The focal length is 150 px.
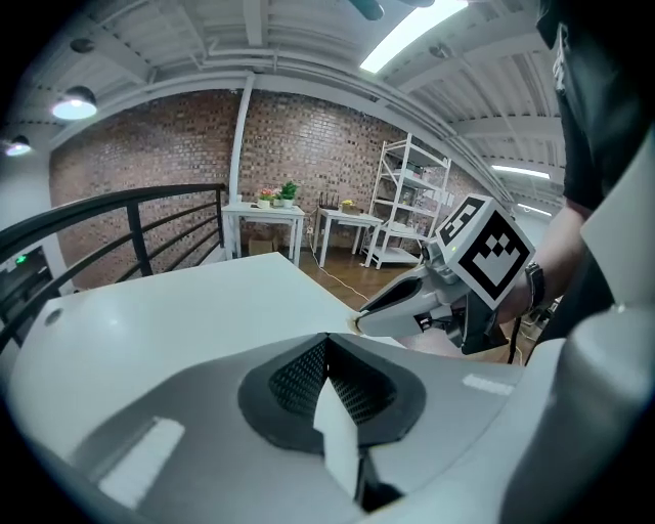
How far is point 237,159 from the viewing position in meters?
1.582

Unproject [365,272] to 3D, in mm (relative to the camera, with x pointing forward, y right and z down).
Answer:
(2195, 532, 194)

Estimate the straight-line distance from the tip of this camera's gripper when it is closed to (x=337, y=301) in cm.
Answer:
23.6

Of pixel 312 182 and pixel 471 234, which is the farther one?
pixel 312 182

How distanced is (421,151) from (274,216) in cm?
212.2

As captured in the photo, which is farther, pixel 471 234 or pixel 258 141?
pixel 258 141

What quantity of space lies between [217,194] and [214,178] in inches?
12.57

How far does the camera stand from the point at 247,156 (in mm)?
1702

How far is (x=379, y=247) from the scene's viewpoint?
2.727 metres

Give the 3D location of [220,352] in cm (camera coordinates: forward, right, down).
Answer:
(18.1, -16.1, 13.9)

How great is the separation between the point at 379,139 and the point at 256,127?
185.6 cm

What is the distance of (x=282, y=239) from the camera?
2.337 m

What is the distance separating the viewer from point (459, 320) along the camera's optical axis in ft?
0.424

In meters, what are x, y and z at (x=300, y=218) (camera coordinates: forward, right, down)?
(1.502, -0.286, -0.409)

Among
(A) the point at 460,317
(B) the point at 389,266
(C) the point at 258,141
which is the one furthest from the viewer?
(B) the point at 389,266

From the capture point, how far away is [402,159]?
7.355ft

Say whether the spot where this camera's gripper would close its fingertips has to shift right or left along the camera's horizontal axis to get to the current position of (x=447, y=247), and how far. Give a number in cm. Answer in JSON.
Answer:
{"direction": "right", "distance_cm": 9.1}

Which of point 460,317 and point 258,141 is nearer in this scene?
point 460,317

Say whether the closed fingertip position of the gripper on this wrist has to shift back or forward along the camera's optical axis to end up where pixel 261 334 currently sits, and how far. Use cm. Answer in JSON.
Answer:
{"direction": "forward", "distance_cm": 12.1}

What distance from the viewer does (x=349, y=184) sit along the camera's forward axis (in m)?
2.279

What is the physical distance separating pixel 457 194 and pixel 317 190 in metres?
3.518

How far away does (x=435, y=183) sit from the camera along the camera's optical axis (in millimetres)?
2702

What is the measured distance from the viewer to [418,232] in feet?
8.593

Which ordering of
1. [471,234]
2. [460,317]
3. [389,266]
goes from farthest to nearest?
[389,266]
[460,317]
[471,234]

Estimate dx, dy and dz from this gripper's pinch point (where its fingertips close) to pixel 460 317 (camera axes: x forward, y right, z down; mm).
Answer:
(19, 130, 8)

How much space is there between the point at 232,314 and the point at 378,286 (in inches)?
73.33

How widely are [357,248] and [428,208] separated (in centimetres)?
177.9
